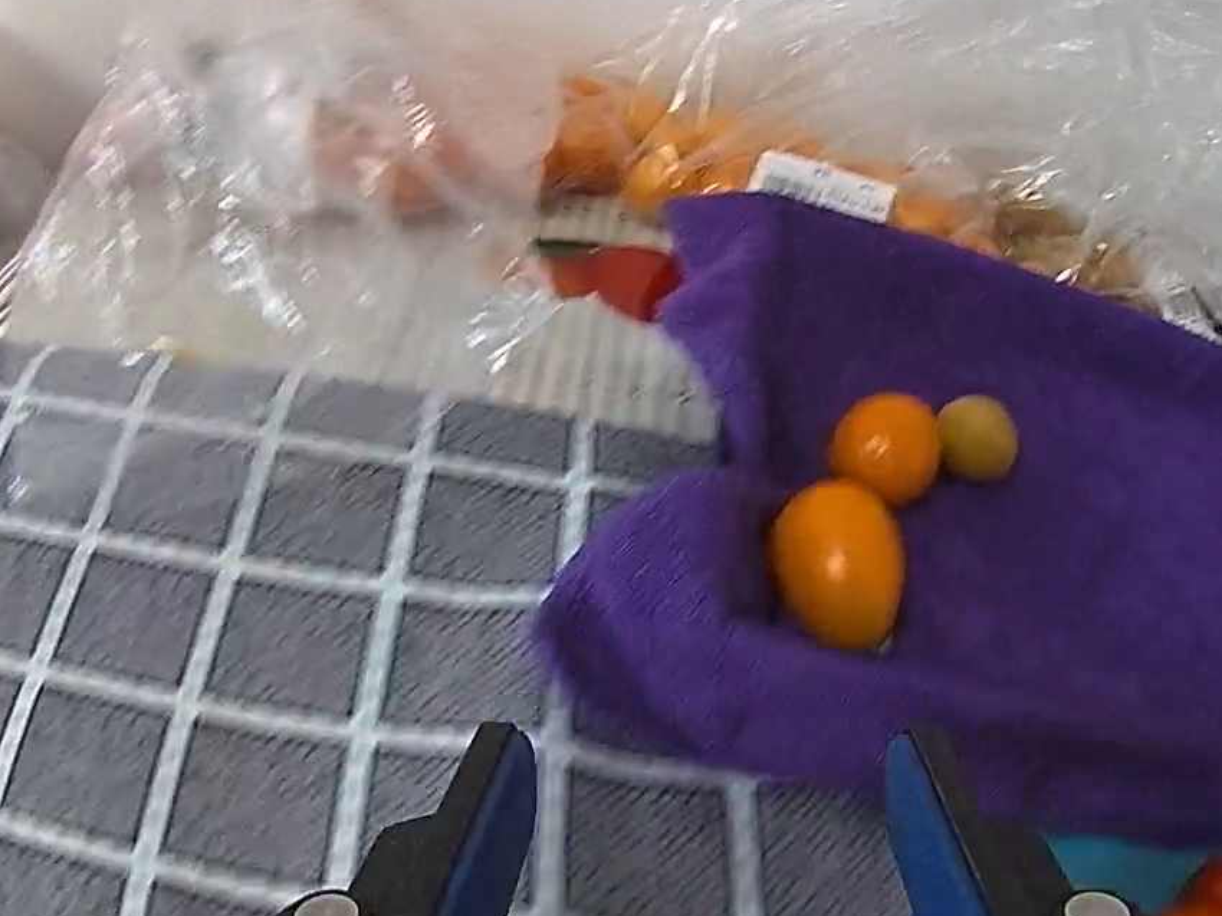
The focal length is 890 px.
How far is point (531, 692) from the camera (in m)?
0.188
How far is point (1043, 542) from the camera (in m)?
0.258
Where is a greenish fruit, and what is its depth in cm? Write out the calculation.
Location: (976, 437)
Endpoints: (974, 395), (983, 482)
Apparent size = √((983 − 974)² + (482 − 395)²) = 87 px
Actual size ≈ 2.7 cm
Distance = focal length × actual size ÷ apparent size = 890 × 2.7 ÷ 87 = 27.6 cm
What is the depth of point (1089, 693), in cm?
22.2
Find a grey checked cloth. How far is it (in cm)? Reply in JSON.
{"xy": [148, 613], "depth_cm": 17.8}
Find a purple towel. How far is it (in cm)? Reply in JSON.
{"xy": [1129, 558], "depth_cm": 26.3}
